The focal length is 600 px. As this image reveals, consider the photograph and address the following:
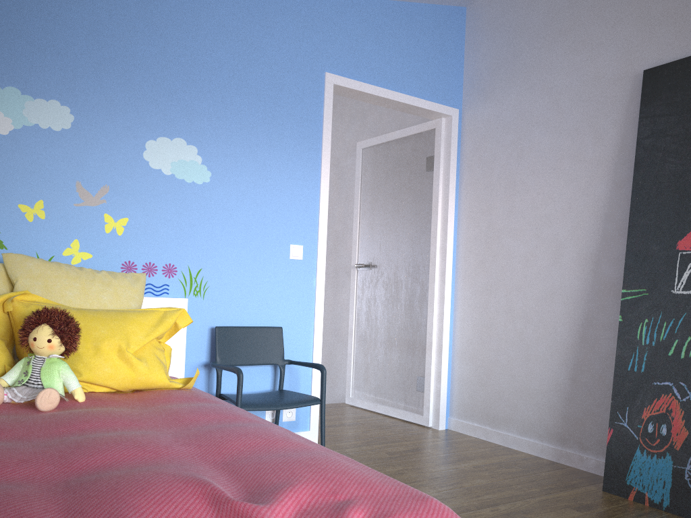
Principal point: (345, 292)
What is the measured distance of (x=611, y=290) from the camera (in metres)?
3.03

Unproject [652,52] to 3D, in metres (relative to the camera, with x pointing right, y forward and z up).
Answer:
(1.49, 2.90, 1.16)

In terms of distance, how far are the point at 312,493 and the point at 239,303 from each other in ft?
6.73

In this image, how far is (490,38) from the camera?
3803 mm

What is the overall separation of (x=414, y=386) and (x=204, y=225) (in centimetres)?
188

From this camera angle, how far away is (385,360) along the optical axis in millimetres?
4363

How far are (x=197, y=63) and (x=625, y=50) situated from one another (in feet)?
7.10

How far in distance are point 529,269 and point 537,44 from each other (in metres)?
1.31

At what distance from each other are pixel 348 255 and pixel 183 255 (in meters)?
2.27

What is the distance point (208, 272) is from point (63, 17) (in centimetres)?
132

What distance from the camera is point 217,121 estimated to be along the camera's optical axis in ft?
10.1

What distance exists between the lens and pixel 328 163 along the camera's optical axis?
3432 millimetres

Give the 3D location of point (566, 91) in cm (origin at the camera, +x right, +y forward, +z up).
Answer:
(122, 331, 111)

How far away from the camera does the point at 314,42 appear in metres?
3.38

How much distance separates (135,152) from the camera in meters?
2.86

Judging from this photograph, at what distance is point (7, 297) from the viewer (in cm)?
210

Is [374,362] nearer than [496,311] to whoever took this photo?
No

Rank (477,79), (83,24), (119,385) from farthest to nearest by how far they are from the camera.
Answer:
1. (477,79)
2. (83,24)
3. (119,385)

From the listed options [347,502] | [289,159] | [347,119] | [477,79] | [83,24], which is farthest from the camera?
[347,119]

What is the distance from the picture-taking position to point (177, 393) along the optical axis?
2.19 metres

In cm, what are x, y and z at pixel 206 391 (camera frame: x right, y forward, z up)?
(-71, 307, -51)

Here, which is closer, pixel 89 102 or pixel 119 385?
pixel 119 385

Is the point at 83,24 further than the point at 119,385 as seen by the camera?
Yes
